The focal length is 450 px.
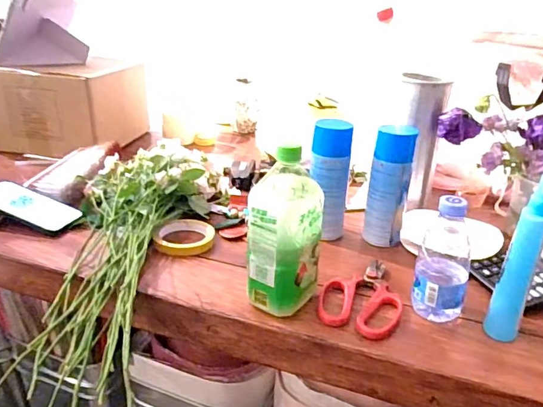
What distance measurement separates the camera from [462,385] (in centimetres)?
50.0

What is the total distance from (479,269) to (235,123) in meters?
0.83

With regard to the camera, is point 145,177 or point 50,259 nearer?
point 50,259

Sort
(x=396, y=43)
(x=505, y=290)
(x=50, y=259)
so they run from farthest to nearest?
(x=396, y=43) → (x=50, y=259) → (x=505, y=290)

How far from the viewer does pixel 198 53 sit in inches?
50.24

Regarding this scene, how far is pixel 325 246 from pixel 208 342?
26.3 centimetres

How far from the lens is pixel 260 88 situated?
1257mm

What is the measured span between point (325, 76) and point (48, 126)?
2.261ft

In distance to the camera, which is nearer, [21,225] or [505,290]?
[505,290]

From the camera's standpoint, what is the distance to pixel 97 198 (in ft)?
2.69

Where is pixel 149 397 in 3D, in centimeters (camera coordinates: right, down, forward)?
(-24.5, 39.2, 92.6)

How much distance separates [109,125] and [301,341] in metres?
0.75

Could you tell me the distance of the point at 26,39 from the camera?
1053mm

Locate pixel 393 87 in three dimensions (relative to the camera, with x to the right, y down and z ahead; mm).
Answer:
(304, -290, 1123)

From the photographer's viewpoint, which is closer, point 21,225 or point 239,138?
point 21,225

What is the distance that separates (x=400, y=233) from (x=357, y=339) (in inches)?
10.73

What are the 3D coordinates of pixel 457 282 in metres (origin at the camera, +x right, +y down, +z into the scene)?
(0.238, 0.101, 0.573)

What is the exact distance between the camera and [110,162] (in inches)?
35.09

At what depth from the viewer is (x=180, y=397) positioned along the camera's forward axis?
0.89 m

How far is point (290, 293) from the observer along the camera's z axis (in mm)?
565

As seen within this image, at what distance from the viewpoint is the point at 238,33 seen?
1.29 metres

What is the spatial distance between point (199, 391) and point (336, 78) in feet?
2.69

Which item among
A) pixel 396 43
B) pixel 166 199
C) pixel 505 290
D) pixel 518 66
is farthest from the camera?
pixel 396 43
